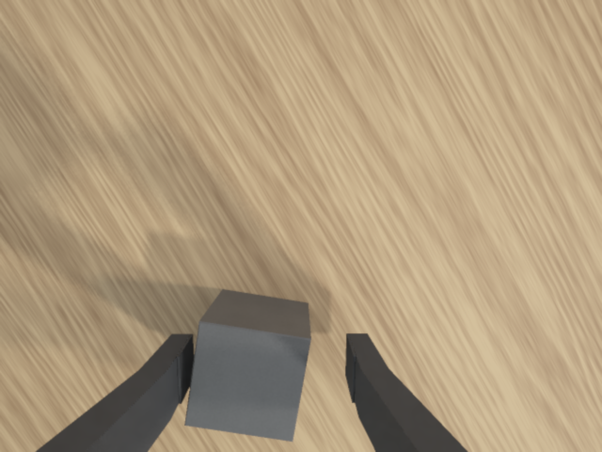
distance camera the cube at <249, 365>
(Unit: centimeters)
12.8
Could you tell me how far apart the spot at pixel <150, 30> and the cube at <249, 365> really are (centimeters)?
14.4
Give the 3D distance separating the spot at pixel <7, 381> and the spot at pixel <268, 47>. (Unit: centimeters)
19.8
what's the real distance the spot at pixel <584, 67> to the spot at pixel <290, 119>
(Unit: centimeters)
13.1
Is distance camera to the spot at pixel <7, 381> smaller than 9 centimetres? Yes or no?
No
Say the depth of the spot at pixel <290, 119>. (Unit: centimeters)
15.8
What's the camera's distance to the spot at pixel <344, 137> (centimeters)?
15.9
